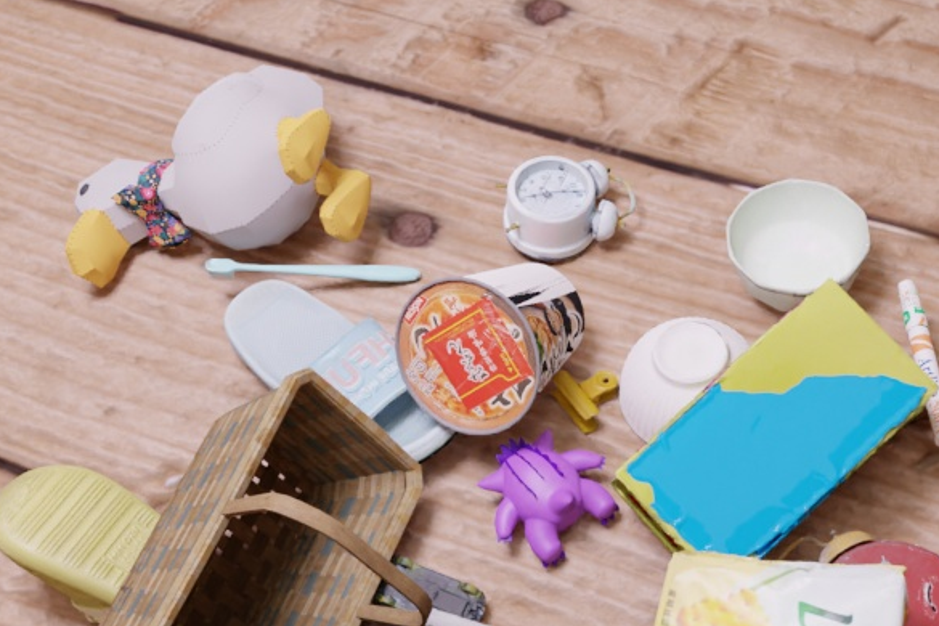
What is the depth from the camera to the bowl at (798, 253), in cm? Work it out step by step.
Opposite edges: (726, 243), (870, 243)
Real span across the view ≈ 11.9 cm
Apparent span = 870 - 726 = 144 px
Focal length ≈ 1470 px
Distance from the camera = focal length · real span / apparent span = 1470 · 11.9 / 144 = 121.5 cm
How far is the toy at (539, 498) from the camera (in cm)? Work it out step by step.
Opposite edges: (512, 439), (557, 564)
Real span across the view ≈ 10.1 cm
Apparent span = √((557 - 512)² + (564 - 439)²) = 133 px
Distance from the camera = focal length · real span / apparent span = 1470 · 10.1 / 133 = 111.6 cm
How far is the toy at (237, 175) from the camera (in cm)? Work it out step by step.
Opposite edges: (65, 243), (370, 187)
Real span across the view ≈ 26.9 cm
Apparent span = √((370 - 65)² + (243 - 187)²) = 310 px
Distance from the camera = focal length · real span / apparent span = 1470 · 26.9 / 310 = 127.6 cm
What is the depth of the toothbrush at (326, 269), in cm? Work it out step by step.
Opposite edges: (204, 266), (421, 275)
Real span across the view ≈ 18.5 cm
Apparent span = √((421 - 204)² + (275 - 266)²) = 217 px
Distance from the camera = focal length · real span / apparent span = 1470 · 18.5 / 217 = 125.3 cm
